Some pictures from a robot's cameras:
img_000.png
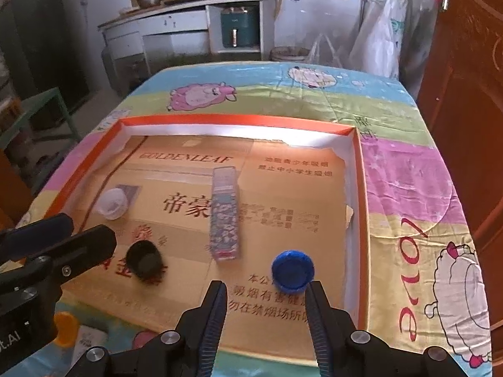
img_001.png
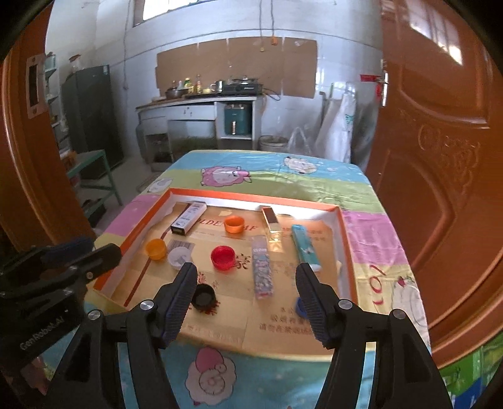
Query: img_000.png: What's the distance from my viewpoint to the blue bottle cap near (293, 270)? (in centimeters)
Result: 17.8
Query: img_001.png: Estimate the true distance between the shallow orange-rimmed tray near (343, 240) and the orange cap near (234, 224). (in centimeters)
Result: 16.2
